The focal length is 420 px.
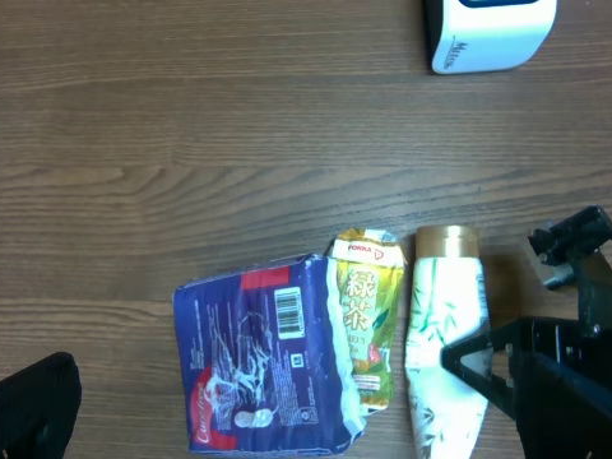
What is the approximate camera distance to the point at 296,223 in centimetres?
37.1

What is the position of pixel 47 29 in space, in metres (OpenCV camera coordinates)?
(-0.262, -0.202, 0.407)

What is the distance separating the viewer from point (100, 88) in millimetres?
395

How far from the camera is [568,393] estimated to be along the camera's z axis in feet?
0.25

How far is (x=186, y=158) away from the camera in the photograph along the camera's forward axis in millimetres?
383

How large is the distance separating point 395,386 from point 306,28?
0.34 metres

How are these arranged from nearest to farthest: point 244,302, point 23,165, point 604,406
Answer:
point 604,406 < point 244,302 < point 23,165

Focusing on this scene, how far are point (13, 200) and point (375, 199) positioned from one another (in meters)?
0.34

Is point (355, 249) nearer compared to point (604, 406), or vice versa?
point (604, 406)

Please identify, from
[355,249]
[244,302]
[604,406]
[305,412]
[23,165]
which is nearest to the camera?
[604,406]

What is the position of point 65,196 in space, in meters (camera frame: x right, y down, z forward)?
(-0.226, -0.031, 0.379)

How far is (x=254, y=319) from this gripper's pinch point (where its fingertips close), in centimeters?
19.1

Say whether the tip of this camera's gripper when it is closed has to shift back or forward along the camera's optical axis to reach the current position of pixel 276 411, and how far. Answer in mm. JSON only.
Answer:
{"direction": "forward", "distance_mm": 173}

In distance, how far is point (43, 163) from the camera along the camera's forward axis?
1.261ft

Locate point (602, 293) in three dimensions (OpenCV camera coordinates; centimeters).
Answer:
(16.7, 3.6, 23.8)

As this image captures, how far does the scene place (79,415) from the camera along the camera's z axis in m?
0.35

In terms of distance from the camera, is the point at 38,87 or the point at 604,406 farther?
the point at 38,87

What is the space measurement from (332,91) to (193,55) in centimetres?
14.0

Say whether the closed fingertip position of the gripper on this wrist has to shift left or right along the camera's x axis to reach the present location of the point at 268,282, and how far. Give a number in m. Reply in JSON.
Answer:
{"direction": "left", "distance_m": 0.021}

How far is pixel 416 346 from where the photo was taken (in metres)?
0.32

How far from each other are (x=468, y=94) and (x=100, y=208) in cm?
35.7

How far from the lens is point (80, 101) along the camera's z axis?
0.39 metres

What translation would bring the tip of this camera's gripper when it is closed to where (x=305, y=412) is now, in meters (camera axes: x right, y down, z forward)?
(0.004, 0.082, 0.166)

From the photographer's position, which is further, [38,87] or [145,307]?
[38,87]

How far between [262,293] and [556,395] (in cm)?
22.0

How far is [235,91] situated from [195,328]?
0.22 metres

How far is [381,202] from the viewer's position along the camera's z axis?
1.225 feet
